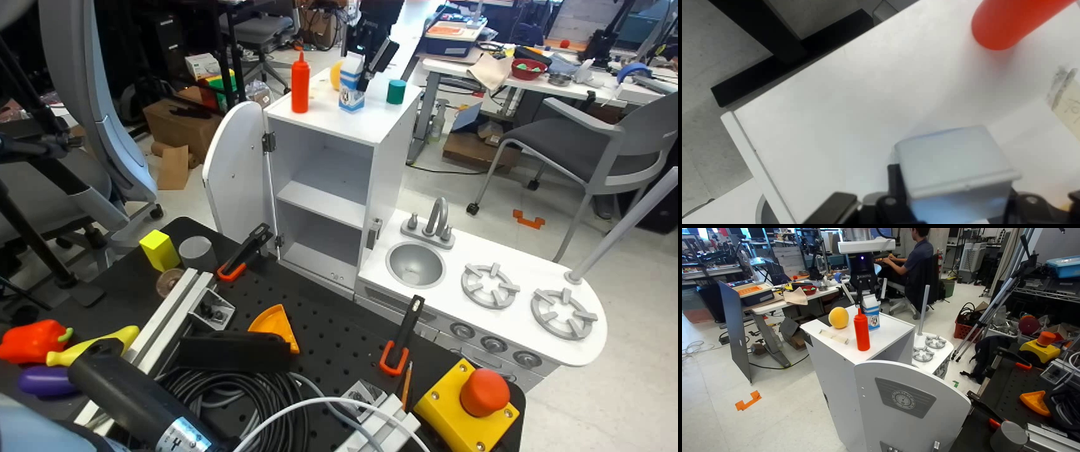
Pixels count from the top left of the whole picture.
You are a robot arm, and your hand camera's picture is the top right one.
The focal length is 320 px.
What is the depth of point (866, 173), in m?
0.220
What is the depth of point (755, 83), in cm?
100.4
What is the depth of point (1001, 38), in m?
0.193
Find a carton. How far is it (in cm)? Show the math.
Position in the image: (957, 165)
Edge pixels: (905, 188), (1010, 164)
Span in the image = sqrt((1010 - 905)**2 + (188 - 164)**2) = 108 px
Actual span ~ 4.5 cm
Depth = focal length * actual span / span in the image = 320 * 4.5 / 108 = 13.3 cm
